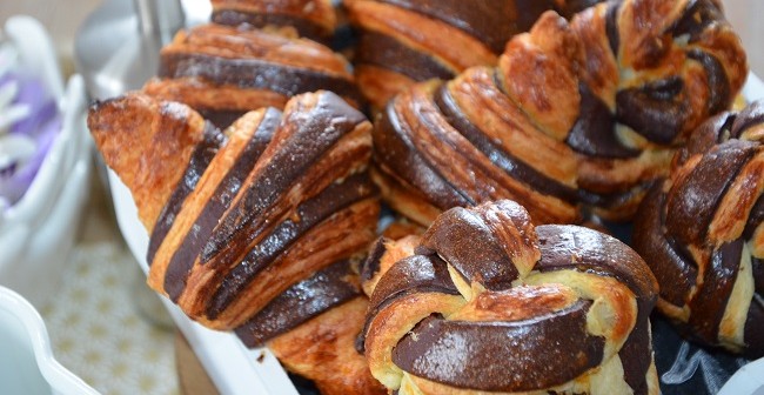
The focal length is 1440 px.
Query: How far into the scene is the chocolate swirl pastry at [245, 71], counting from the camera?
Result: Roughly 20.6in from the viewpoint.
